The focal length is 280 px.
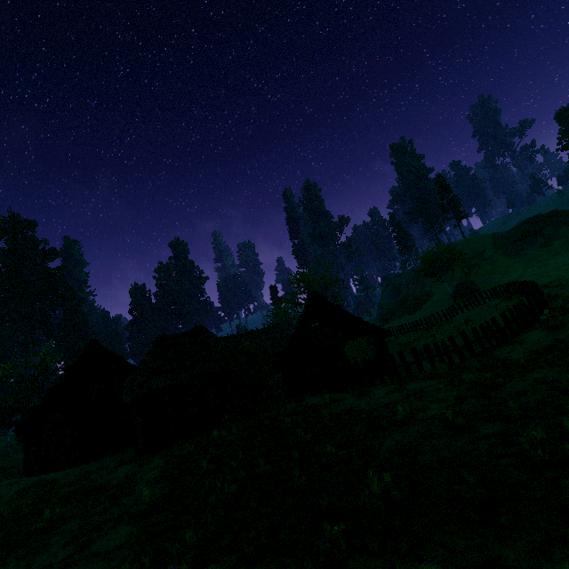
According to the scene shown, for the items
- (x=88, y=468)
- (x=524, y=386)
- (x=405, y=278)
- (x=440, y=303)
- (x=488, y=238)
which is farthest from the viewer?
(x=405, y=278)

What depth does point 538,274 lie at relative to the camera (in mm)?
40656

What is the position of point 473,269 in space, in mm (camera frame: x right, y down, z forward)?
(37229, -2891, 56062)

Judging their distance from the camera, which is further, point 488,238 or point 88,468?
point 488,238

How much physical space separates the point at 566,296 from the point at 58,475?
29.5 meters

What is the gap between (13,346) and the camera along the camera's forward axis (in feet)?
260

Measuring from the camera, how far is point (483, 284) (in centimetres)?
4891

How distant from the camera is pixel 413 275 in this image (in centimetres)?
7219

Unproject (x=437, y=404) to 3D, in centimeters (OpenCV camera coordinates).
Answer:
(497, 387, 922)

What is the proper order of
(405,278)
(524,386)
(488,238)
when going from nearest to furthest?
1. (524,386)
2. (488,238)
3. (405,278)

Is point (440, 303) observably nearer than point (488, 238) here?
Yes

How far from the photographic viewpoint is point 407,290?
237ft

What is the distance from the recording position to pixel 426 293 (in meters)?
60.9

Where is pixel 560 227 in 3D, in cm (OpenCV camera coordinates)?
(4779, -993, 4925)

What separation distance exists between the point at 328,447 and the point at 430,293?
6100 centimetres

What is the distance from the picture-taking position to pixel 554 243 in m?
47.1

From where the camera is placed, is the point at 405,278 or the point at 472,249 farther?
the point at 405,278

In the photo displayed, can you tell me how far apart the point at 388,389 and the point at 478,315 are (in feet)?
58.5

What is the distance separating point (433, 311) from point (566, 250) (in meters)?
21.6

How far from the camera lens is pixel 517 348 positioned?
11945mm

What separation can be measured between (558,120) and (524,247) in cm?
4212

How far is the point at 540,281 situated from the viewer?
3784 centimetres

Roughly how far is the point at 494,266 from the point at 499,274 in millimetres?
3174
